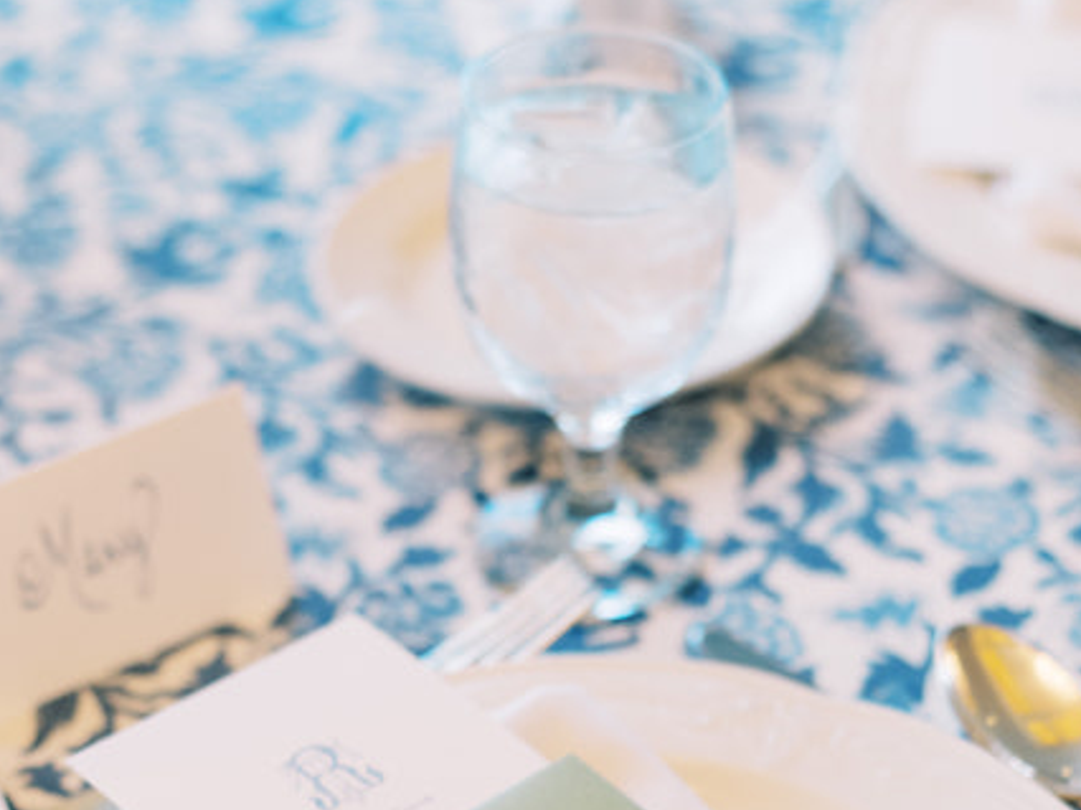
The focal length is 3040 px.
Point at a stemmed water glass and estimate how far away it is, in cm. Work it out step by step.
Pixel: (589, 270)
Endpoints: (589, 564), (595, 31)
Size in pixels = sqrt((595 - 589)^2 + (564 - 31)^2) = 533 px
Physical size ≈ 14.9 cm
Distance = focal length * physical size / size in pixels = 3040 * 14.9 / 533 = 85.0 cm
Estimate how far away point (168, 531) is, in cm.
88.9
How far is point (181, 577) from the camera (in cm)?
89.7
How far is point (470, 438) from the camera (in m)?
0.98
